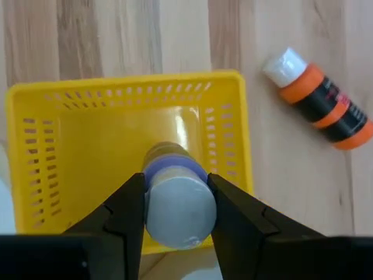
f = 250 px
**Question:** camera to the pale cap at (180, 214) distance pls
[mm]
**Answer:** Looks like 89 millimeters.

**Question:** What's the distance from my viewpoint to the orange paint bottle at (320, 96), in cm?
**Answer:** It's roughly 20.0 centimeters from the lens.

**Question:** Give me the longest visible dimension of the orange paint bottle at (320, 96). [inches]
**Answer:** Around 3.9 inches, longest side.

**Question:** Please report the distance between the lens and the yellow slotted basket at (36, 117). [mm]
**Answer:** Its depth is about 178 millimeters.

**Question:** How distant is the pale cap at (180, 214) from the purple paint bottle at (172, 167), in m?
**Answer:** That's roughly 0.021 meters.

